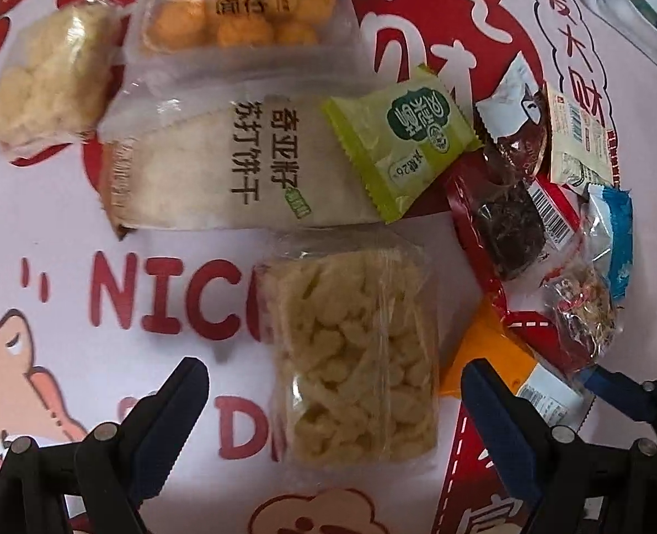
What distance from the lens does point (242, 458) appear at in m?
0.131

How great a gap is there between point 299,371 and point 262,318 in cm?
3.4

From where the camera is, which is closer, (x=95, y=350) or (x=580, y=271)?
(x=95, y=350)

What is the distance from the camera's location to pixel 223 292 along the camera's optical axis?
13.1 centimetres

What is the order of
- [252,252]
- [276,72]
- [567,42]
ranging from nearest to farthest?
[276,72] → [252,252] → [567,42]

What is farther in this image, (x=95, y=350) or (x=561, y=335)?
(x=561, y=335)

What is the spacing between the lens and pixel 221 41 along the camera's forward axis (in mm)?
99

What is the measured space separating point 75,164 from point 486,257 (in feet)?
0.636

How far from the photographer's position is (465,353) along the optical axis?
0.454 ft

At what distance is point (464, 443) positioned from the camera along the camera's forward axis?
0.501 feet

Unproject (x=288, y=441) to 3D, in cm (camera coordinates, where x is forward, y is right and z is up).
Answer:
(11.1, -1.4, -6.3)

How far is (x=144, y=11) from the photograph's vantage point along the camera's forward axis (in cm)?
8.9

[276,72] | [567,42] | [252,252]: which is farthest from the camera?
[567,42]

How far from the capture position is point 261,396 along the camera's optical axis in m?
0.133

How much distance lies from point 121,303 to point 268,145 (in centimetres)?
8.8

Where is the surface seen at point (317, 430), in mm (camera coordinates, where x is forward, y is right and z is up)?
(110, -4, -58)

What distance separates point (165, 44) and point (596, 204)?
22.9cm

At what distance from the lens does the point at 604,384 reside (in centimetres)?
13.2

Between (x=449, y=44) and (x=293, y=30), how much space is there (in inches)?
4.04

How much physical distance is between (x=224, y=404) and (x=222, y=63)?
0.441 feet

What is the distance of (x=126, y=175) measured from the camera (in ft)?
0.363

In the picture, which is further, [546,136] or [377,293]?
[546,136]

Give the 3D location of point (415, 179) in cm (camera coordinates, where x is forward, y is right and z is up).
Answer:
(11.8, 3.1, 3.2)
